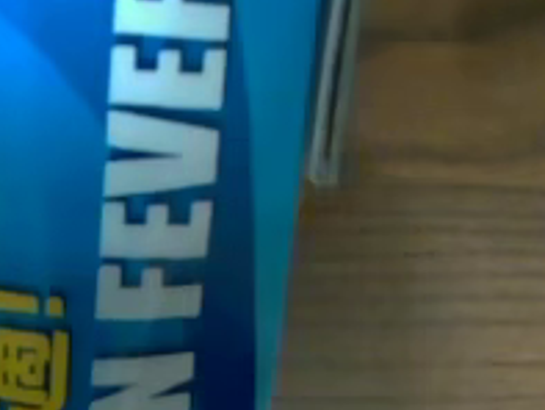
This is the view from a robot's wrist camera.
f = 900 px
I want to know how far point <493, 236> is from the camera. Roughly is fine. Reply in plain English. Around 0.16 meters.
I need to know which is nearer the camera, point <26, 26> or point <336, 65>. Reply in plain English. The closer one is point <26, 26>.
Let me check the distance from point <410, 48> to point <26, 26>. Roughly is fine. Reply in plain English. roughly 0.12 meters
